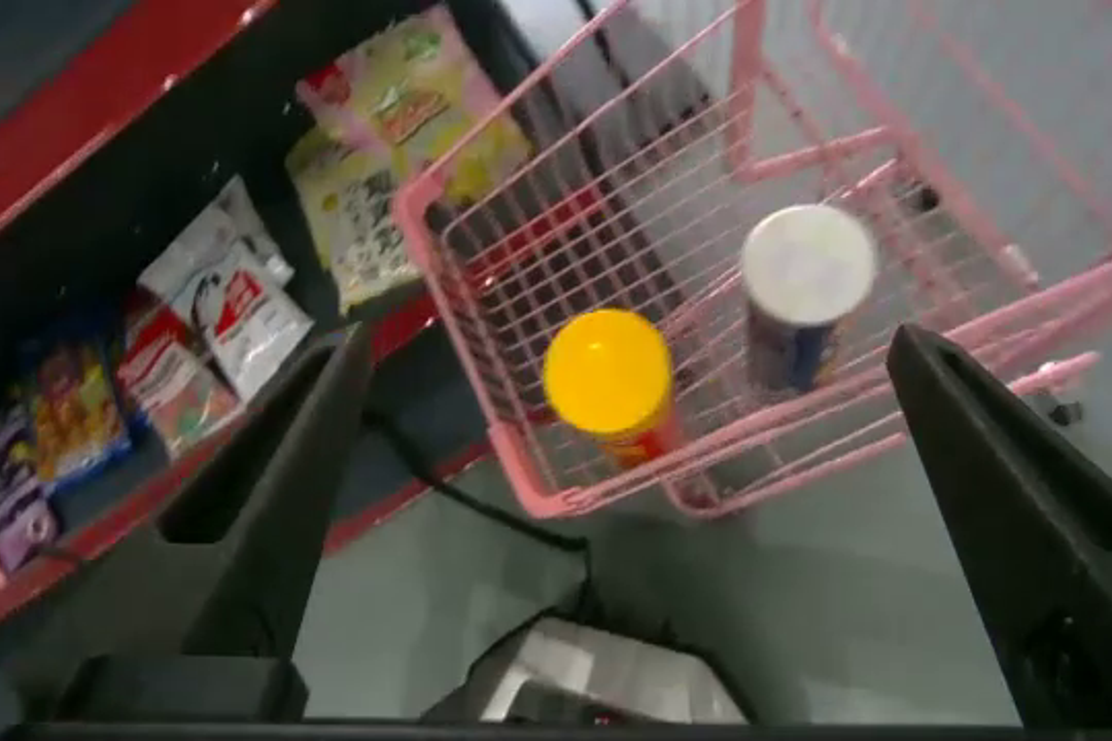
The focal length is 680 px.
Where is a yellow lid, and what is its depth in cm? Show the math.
Location: (608, 371)
Endpoints: (544, 373), (670, 373)
Span in the image = 670 − 544 = 126 px
Actual span ≈ 6.7 cm
Distance = focal length × actual span ÷ span in the image = 680 × 6.7 ÷ 126 = 36.2 cm
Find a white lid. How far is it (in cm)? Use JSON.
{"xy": [806, 272], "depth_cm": 35.3}
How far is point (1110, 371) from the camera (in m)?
0.95
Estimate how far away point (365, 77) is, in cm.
64.4
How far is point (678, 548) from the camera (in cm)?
105.8
